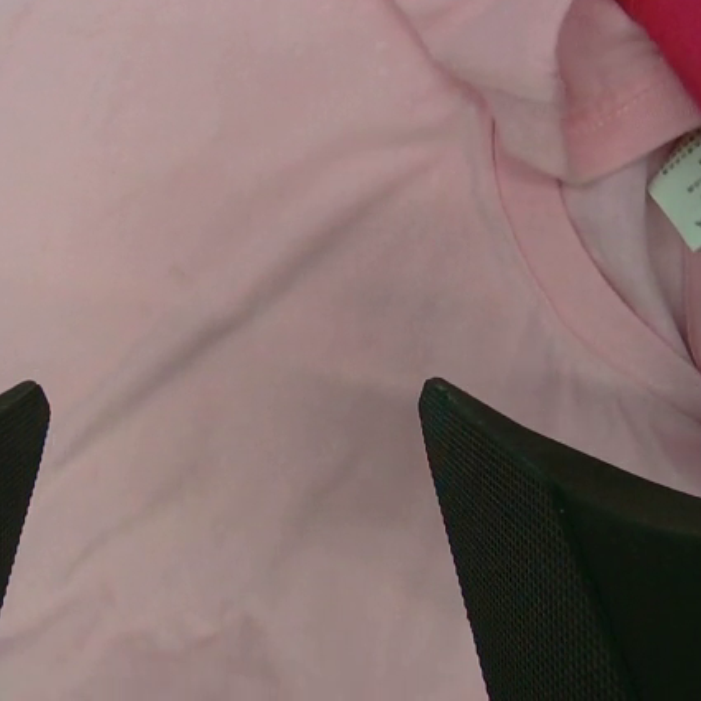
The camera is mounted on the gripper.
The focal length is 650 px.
**left/right distance from the fingertips to the pink cloth at (226,174)**
Probably 0.4 cm to the left.

**How far to go forward till I'm level with the pink cloth at (226,174)?**
About 12.7 cm along the axis.

